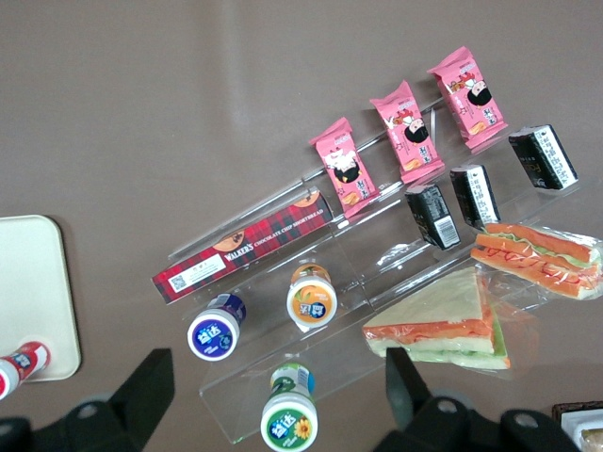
**Please say if the sandwich near (560,261) is on the left or right of the tool.**
Right, I think.

**What is the forward (approach-axis) distance from the jaw tips to the sandwich near (560,261)? No need to be exact.**
Estimated 17 centimeters.

